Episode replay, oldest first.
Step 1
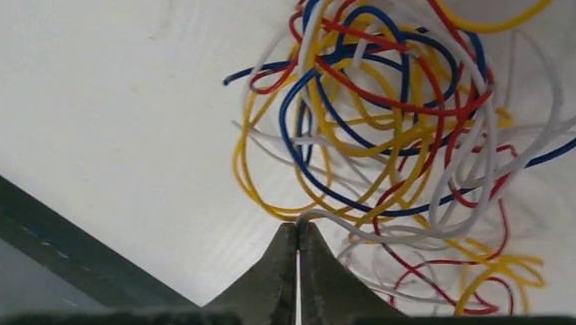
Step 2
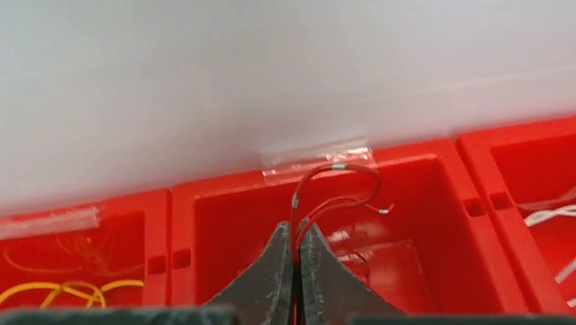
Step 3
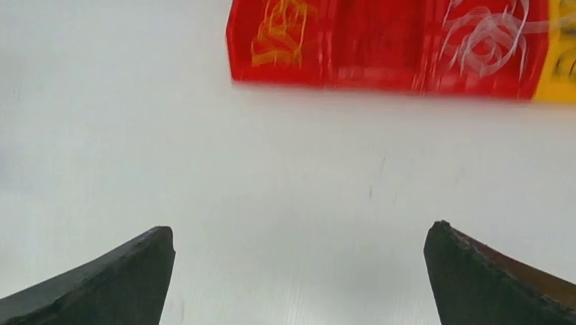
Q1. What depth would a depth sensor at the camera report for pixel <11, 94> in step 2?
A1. 14.3 cm

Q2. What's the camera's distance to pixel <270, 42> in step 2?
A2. 13.9 cm

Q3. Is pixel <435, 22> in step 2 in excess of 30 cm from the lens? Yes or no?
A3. no

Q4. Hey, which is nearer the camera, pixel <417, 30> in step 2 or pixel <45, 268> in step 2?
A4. pixel <417, 30> in step 2

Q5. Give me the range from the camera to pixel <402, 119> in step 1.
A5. 13.7 cm

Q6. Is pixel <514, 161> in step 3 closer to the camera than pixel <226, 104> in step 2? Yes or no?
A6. no

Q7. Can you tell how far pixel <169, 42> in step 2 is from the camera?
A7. 13.5 cm

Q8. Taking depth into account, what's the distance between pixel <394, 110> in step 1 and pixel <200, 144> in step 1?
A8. 10.4 cm

